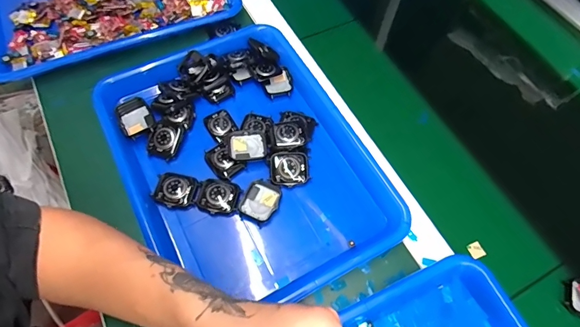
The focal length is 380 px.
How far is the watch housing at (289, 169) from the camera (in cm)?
42.3
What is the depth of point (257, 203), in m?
0.406
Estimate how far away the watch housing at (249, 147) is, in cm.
43.4
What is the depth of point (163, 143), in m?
0.429
